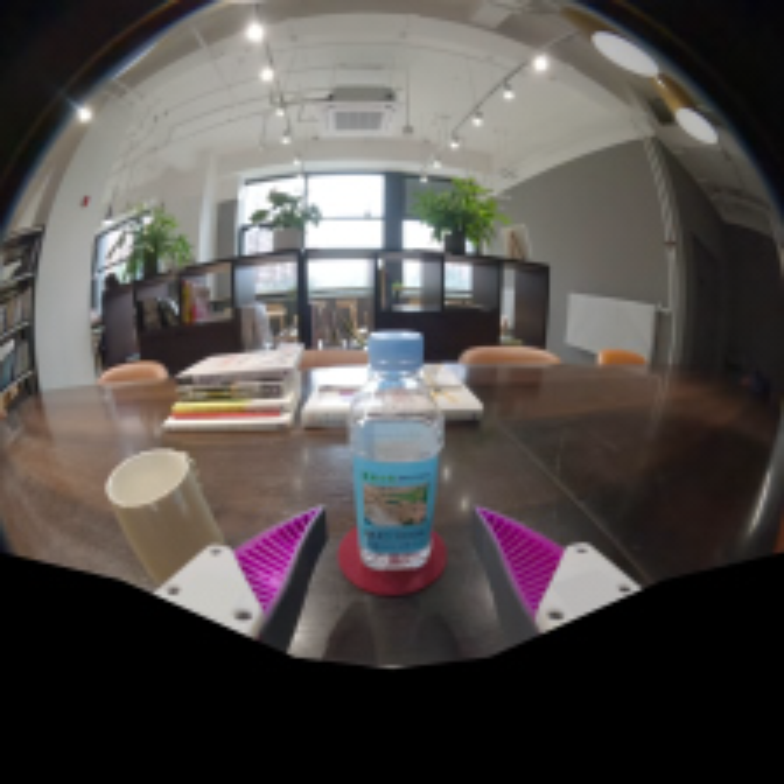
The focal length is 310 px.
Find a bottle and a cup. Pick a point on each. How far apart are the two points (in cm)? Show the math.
Bottle: at (397, 428), depth ≈ 16.7 cm
Cup: at (169, 477), depth ≈ 18.2 cm
Difference in the image plane ≈ 18.1 cm
Depth difference = 18.2 − 16.7 = 1.5 cm
Distance = √(difference in the image plane² + depth difference²) = √(18.1² + 1.5²) = 18.2 cm
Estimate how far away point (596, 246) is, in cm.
288.0
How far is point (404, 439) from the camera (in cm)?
16.8
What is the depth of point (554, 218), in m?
3.57
